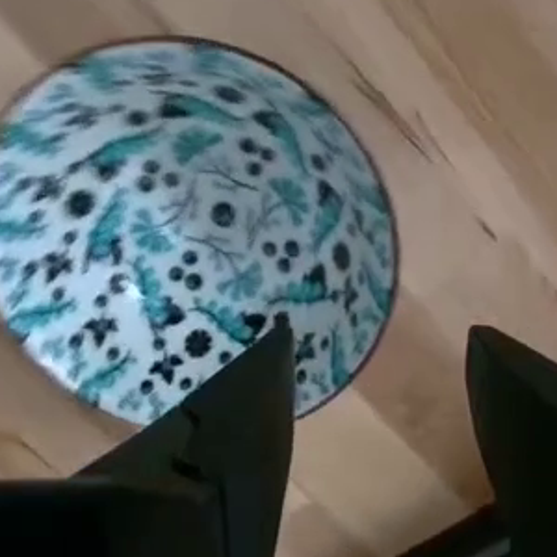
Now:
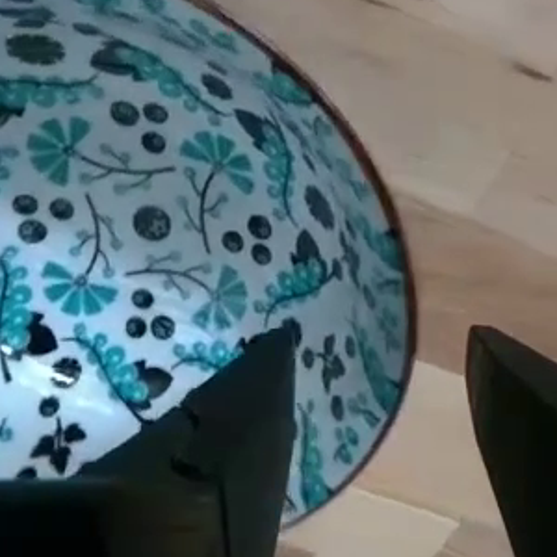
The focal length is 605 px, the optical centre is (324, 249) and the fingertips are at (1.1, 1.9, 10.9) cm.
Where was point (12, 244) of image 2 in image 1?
[128, 186]
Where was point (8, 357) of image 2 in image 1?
[91, 257]
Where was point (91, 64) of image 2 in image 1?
[252, 115]
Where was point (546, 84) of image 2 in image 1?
[492, 241]
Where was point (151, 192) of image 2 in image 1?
[234, 196]
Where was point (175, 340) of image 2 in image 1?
[197, 293]
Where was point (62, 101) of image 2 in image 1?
[216, 120]
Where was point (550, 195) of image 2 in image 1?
[468, 304]
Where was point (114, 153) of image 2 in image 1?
[226, 163]
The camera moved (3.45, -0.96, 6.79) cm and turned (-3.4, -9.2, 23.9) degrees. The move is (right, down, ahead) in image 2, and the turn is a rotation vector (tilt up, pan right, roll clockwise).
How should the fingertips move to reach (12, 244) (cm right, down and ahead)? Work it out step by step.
In image 1: (128, 186)
Lens distortion: small
Without the rotation = (128, 186) rotated by (3.4, 9.2, -23.9) degrees = (212, 216)
Disparity in x = 212 - 12 = 200 px
Pixels from centre = 212 - 324 = -112 px
Depth = (focal length * move right - pixels from centre * move ahead) / disparity = (605 * 3.45 - (-112) * 6.79) / 200 = (2087.25 - (-760.48)) / 200 = 2847.73 / 200 = 14.2 cm
Right of the camera = (x - centre x) * depth / focal length = (12 - 324) * 14.2 / 605 = -7.3 cm
Down from the camera = (y - centre y) * depth / focal length = (244 - 249) * 14.2 / 605 = -0.1 cm
From the fingertips = (right, down, depth) - fingertips = (-7.3, -0.1, 14.2) - (1.1, 1.9, 10.9) = (-8.4, -2.0, 3.3) cm
Between the fingers? no
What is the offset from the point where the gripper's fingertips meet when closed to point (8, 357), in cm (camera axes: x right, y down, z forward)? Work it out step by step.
In image 1: (91, 257)
Lens distortion: small
Without the rotation = (91, 257) rotated by (3.4, 9.2, -23.9) degrees = (209, 292)
Disparity in x = 209 - 8 = 201 px
Pixels from centre = 209 - 324 = -115 px
Depth = (focal length * move right - pixels from centre * move ahead) / disparity = (605 * 3.45 - (-115) * 6.79) / 201 = (2087.25 - (-780.85)) / 201 = 2868.1 / 201 = 14.3 cm
Right of the camera = (x - centre x) * depth / focal length = (8 - 324) * 14.3 / 605 = -7.5 cm
Down from the camera = (y - centre y) * depth / focal length = (357 - 249) * 14.3 / 605 = 2.6 cm
From the fingertips = (right, down, depth) - fingertips = (-7.5, 2.6, 14.3) - (1.1, 1.9, 10.9) = (-8.6, 0.7, 3.4) cm
Between the fingers? no
